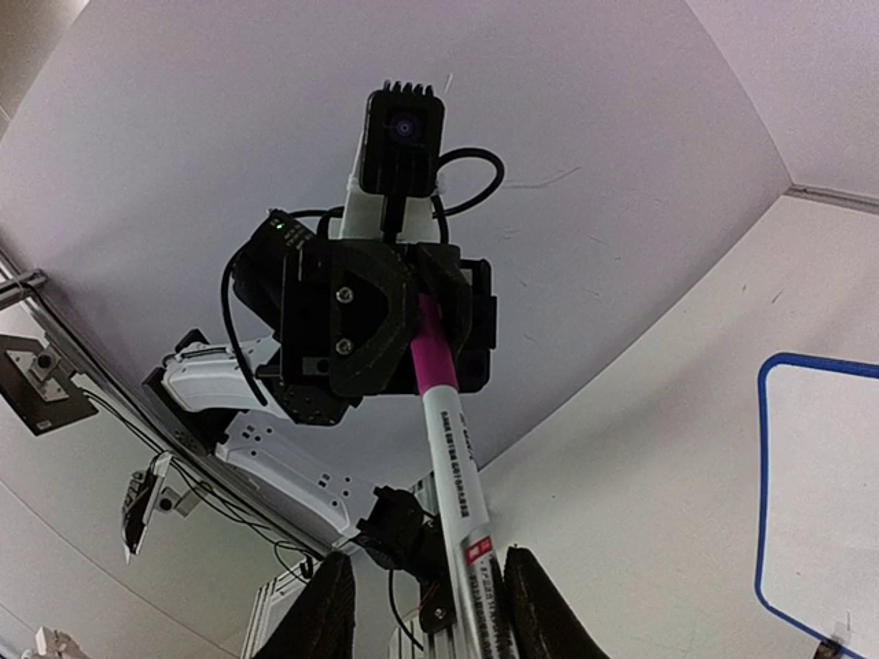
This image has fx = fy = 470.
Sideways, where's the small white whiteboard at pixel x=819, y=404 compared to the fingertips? 0.207 m to the right
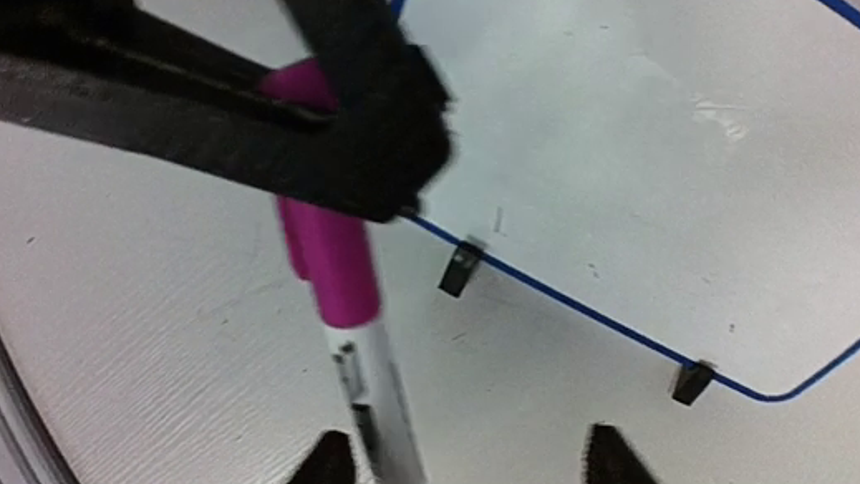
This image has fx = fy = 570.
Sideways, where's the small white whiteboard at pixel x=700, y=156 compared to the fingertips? 0.097 m to the right
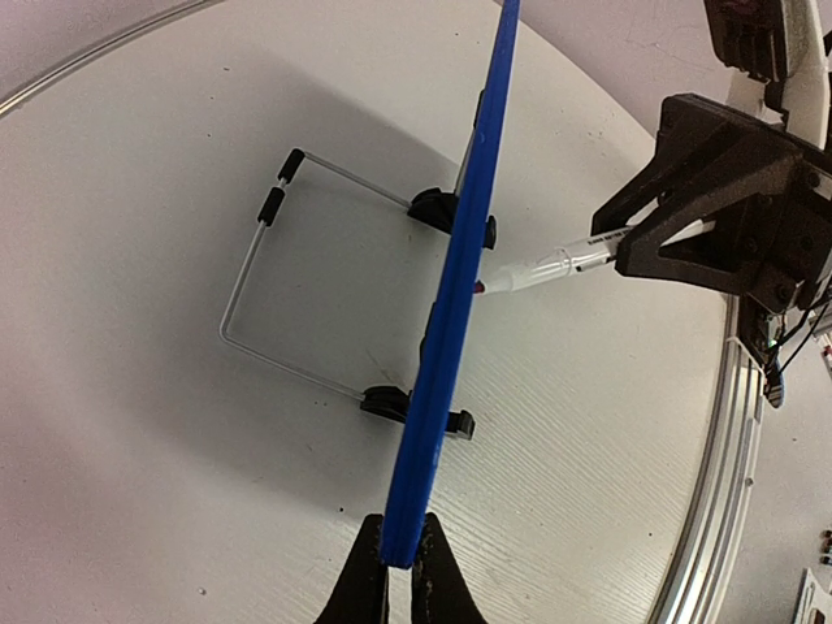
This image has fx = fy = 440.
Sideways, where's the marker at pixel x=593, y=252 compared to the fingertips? 0.061 m to the right
